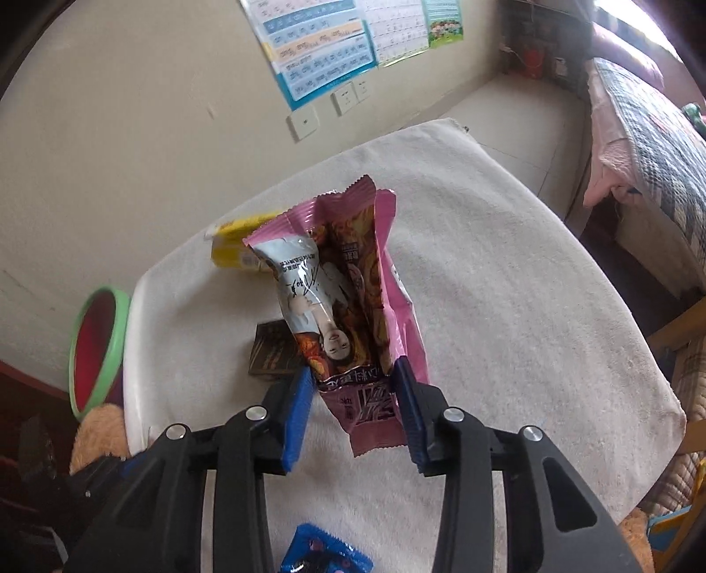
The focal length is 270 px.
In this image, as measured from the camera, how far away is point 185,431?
0.065 metres

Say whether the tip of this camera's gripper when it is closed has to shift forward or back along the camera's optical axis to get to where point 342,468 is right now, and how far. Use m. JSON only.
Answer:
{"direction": "forward", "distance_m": 0.046}

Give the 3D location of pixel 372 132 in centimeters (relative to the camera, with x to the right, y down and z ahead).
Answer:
(6.7, -61.1, 87.0)

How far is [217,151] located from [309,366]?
0.640 metres

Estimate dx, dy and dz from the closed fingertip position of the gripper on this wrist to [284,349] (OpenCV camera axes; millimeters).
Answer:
(-58, 7, 88)

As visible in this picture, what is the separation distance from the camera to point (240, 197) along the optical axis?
2.131ft

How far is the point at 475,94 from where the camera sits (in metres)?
1.174

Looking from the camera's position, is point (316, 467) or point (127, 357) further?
point (127, 357)

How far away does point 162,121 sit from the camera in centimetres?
37.2

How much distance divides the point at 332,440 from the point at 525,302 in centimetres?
19.3

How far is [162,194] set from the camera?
47.1 centimetres

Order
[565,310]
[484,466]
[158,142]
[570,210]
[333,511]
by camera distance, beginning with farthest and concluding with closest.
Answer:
[570,210] → [158,142] → [565,310] → [333,511] → [484,466]

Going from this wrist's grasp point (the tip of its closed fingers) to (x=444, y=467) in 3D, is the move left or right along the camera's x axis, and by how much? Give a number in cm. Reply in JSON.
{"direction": "right", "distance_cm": 2.6}

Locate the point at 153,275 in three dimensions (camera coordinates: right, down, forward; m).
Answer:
(-0.311, -0.034, 0.336)

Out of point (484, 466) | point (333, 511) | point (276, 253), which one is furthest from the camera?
point (333, 511)

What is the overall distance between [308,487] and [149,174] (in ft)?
2.093

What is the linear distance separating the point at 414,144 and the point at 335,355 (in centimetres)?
32.2

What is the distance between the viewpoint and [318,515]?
160 millimetres

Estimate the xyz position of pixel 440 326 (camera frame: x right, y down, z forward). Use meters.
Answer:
(0.069, 0.024, 0.208)

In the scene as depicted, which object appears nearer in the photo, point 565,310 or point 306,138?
point 565,310

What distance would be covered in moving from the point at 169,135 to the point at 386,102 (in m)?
0.776

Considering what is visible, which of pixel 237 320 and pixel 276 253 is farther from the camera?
pixel 237 320

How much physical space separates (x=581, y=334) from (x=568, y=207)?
86.4cm

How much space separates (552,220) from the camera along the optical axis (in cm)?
22.0

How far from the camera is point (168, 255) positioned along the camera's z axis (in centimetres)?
34.7

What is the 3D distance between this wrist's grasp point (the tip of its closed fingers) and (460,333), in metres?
0.110

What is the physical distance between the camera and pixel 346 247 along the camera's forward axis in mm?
113
